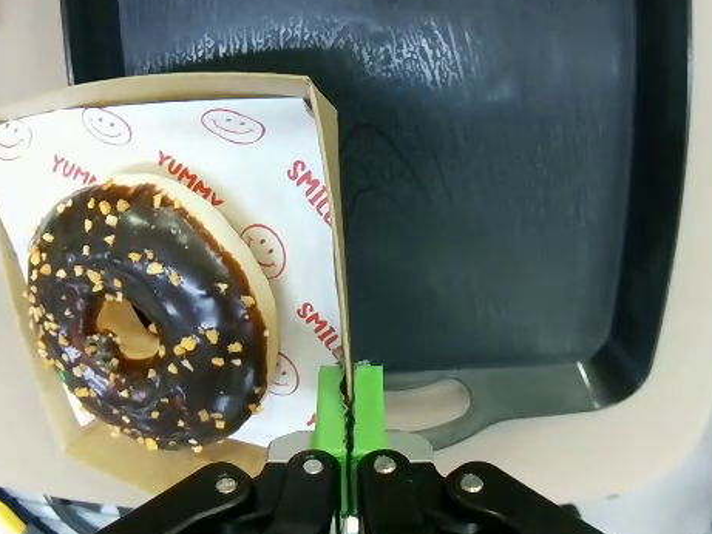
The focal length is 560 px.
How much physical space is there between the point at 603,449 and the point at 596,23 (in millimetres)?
267

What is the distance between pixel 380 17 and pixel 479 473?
0.669 ft

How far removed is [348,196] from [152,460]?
0.151 meters

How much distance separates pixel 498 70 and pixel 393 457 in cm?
19.9

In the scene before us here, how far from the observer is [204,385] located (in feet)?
0.506

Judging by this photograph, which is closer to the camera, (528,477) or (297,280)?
(297,280)

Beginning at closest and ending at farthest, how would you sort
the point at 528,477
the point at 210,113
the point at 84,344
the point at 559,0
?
the point at 210,113, the point at 84,344, the point at 559,0, the point at 528,477

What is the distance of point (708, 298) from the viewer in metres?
0.296

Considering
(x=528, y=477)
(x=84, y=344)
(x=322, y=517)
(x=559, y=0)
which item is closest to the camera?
(x=322, y=517)

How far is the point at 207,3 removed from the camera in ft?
0.762

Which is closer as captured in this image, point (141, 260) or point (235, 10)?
point (141, 260)

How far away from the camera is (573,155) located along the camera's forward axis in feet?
0.854

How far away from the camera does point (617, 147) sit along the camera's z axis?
0.848 feet

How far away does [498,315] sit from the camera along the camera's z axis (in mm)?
295

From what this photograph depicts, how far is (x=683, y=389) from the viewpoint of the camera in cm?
32.2

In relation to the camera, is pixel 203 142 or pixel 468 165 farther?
pixel 468 165

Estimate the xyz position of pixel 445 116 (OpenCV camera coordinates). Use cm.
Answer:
(4.2, -7.0, 25.4)

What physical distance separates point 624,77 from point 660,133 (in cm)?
3.3

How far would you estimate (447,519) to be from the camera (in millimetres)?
95

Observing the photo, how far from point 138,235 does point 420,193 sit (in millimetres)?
159

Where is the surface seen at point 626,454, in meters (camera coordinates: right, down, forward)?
(0.188, 0.131, 0.343)

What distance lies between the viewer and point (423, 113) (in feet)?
0.831

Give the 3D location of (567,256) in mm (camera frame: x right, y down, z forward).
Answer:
(112, -5, 282)
